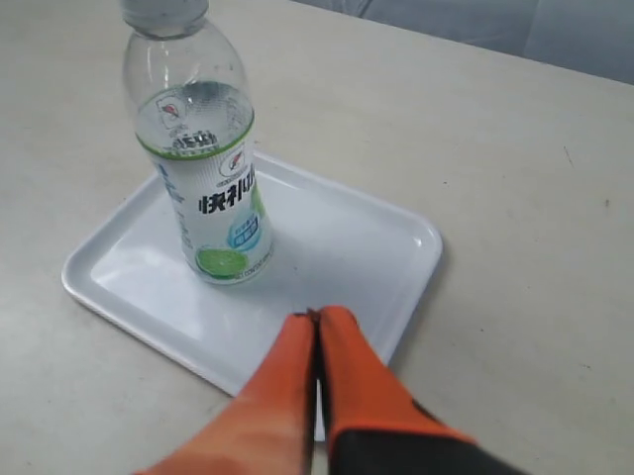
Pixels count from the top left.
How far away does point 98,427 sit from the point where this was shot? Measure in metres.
0.324
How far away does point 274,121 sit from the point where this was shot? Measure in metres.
0.513
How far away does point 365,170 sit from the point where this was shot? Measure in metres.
0.463
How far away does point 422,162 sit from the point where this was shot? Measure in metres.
0.466
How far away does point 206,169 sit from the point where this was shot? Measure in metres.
0.277
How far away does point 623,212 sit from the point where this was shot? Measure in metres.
0.419
